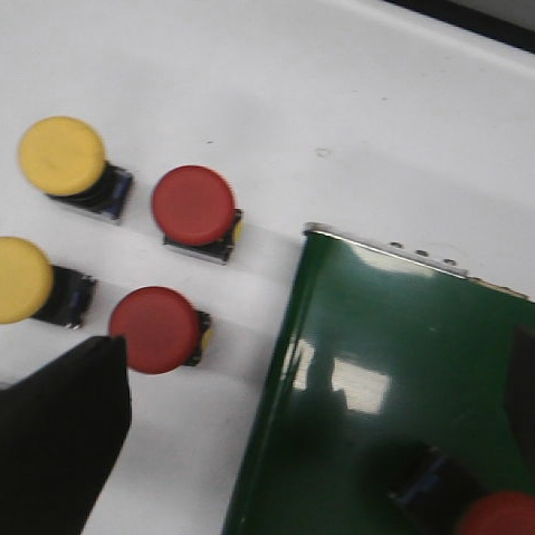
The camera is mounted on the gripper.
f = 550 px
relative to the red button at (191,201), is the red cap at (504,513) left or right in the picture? right
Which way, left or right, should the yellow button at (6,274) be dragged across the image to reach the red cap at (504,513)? right
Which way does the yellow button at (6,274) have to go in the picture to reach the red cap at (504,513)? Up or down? down
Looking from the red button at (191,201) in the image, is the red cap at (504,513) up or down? down
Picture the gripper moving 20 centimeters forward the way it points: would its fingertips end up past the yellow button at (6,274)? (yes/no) Yes
